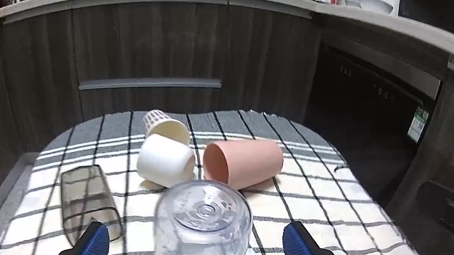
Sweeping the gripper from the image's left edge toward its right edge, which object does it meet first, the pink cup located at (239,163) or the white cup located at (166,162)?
the white cup

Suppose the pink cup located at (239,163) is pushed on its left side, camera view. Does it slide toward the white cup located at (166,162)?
no

